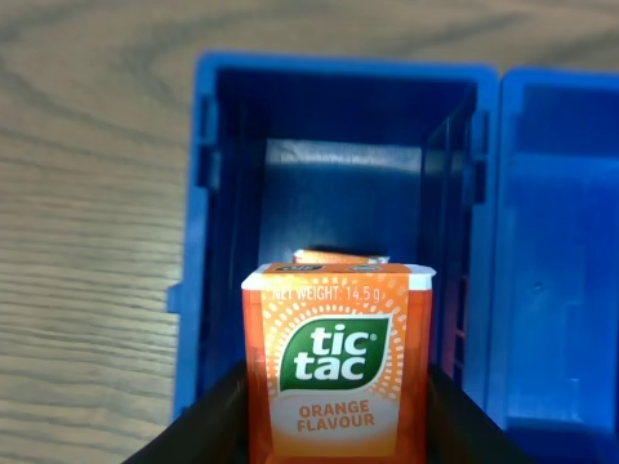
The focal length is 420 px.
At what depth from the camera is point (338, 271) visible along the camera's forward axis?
77 millimetres

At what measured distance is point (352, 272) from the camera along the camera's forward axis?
7.5cm

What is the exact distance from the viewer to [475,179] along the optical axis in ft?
0.443

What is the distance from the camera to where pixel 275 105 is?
6.59 inches

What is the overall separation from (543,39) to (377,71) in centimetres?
13.6

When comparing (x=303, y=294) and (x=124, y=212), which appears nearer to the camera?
(x=303, y=294)

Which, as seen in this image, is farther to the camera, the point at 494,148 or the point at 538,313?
the point at 538,313

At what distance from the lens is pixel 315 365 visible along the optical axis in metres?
0.075

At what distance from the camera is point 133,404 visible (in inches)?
8.67

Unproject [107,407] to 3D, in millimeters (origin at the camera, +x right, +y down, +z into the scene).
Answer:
(-105, 92, 221)

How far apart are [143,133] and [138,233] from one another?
0.054 meters

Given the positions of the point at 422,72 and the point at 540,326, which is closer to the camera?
the point at 422,72

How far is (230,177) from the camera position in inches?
6.20

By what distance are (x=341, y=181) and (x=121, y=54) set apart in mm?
139

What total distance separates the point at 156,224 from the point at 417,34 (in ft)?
0.559

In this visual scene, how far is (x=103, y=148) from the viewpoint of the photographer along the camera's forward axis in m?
0.229

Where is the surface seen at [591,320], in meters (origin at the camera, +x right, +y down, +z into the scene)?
(0.140, 0.044, 0.199)

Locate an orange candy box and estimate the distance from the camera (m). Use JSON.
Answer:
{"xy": [341, 364], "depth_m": 0.074}
